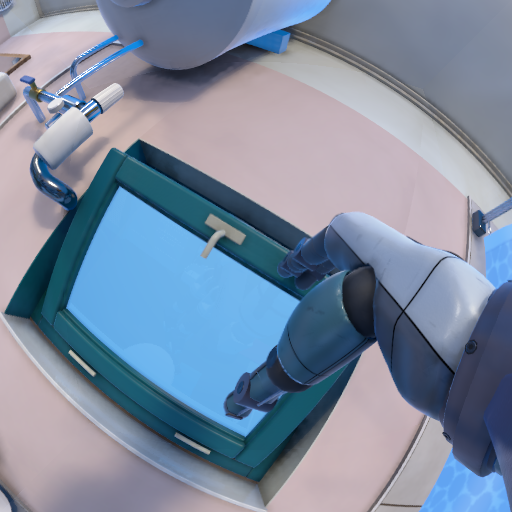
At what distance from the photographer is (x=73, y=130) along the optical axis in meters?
0.24

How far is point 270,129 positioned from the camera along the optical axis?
43.9 centimetres

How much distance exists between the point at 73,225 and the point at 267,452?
459 millimetres

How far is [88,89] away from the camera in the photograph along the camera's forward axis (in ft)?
1.41

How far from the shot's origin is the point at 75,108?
0.775ft

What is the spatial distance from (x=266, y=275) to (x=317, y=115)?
1.313 feet

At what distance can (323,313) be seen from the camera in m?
0.10

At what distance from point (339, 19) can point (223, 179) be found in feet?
2.40

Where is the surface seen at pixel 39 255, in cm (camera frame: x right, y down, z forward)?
(-35.9, -0.1, 29.9)

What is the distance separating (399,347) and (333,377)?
10.37 inches

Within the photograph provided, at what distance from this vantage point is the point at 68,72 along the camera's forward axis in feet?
1.49

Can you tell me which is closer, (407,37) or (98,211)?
(98,211)

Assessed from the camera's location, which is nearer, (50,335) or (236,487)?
(236,487)

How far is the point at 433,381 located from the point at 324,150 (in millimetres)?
467

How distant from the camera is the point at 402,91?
0.60m

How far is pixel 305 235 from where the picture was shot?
0.38 meters

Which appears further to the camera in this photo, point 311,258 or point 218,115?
point 218,115

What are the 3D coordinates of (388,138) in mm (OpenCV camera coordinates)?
(325, -288, 498)

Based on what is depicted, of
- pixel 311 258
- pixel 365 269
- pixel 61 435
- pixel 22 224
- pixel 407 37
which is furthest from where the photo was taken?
pixel 407 37

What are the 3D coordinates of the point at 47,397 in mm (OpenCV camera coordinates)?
(-312, 212, 232)

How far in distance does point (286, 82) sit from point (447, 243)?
53.6cm

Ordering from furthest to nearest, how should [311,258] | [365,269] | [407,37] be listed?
1. [407,37]
2. [311,258]
3. [365,269]

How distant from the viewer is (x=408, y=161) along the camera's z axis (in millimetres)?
483
